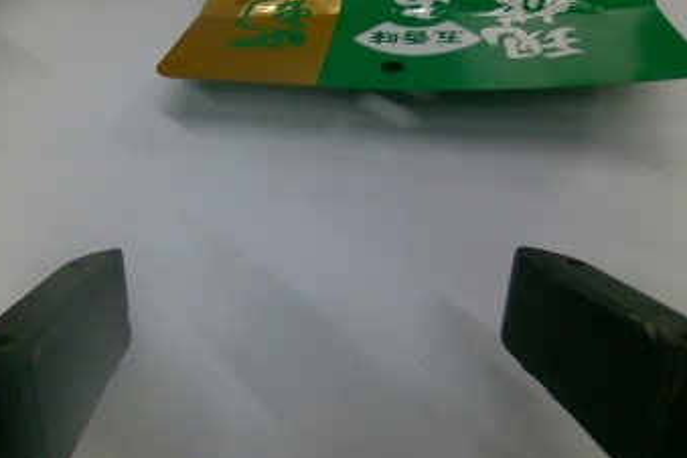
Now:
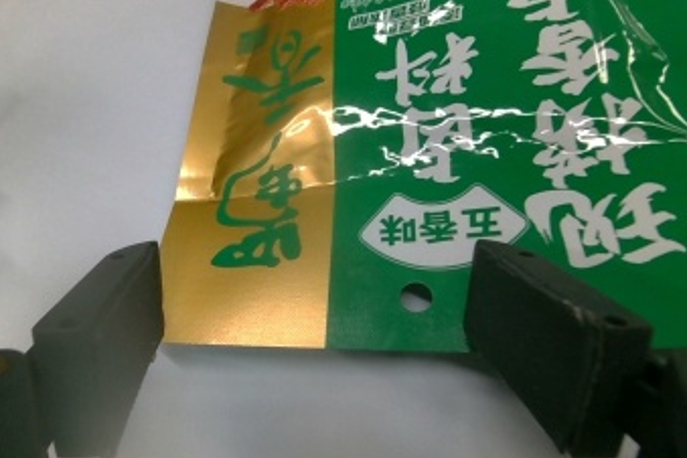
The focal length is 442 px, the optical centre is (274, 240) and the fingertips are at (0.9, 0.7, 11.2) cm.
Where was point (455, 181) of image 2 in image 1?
[432, 18]
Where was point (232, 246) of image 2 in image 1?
[246, 38]
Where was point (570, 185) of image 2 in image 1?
[514, 25]
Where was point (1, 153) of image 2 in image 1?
out of view
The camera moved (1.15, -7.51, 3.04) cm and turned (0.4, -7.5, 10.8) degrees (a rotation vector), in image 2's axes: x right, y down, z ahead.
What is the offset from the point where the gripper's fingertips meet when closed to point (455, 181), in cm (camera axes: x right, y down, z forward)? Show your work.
Match in image 1: (432, 18)
Lens distortion: small
With the camera's turn undone = (432, 18) rotated by (-0.4, 7.5, -10.8) degrees = (452, -22)
Parallax in y = -22 − 181 = -203 px
Pixels from centre = -22 − 240 = -262 px
Depth = (focal length × move down − pixels from centre × move ahead) / parallax = (442 × (-7.51) − (-262) × 3.04) / (-203) = (-3319.42 − (-796.48)) / (-203) = -2522.94 / (-203) = 12.4 cm
Right of the camera = (x − centre x) × depth / focal length = (455 − 274) × 12.4 / 442 = 5.1 cm
Down from the camera = (y − centre y) × depth / focal length = (181 − 240) × 12.4 / 442 = -1.7 cm
Offset = (right, down, depth) − fingertips = (5.1, -1.7, 12.4) − (0.9, 0.7, 11.2) = (4.2, -2.4, 1.2) cm
Is that point where the fingertips would close? no
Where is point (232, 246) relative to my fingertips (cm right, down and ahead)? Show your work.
Match in image 1: (246, 38)
Lens distortion: small
With the camera's turn undone = (246, 38) rotated by (-0.4, 7.5, -10.8) degrees = (267, 46)
Parallax in y = 46 − 246 = -200 px
Pixels from centre = 46 − 240 = -194 px
Depth = (focal length × move down − pixels from centre × move ahead) / parallax = (442 × (-7.51) − (-194) × 3.04) / (-200) = (-3319.42 − (-589.76)) / (-200) = -2729.66 / (-200) = 13.6 cm
Right of the camera = (x − centre x) × depth / focal length = (232 − 274) × 13.6 / 442 = -1.3 cm
Down from the camera = (y − centre y) × depth / focal length = (246 − 240) × 13.6 / 442 = 0.2 cm
Offset = (right, down, depth) − fingertips = (-1.3, 0.2, 13.6) − (0.9, 0.7, 11.2) = (-2.2, -0.5, 2.4) cm
Is that point where the fingertips would close? no
